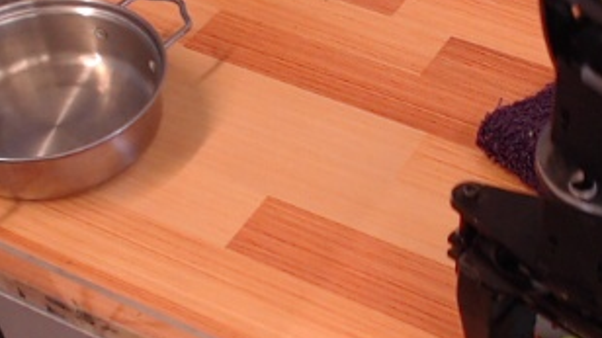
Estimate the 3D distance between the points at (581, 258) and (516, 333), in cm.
7.5
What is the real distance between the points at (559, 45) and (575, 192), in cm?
3.8
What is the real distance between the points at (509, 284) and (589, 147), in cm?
8.2
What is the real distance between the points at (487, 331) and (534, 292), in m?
0.02
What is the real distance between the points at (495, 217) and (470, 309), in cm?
3.5
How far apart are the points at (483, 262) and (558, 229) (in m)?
0.04
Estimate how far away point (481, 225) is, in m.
0.36
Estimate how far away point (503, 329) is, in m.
0.38
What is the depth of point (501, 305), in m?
0.37
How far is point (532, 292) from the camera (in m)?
0.36
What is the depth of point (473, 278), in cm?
36.4
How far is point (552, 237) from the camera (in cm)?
33.1
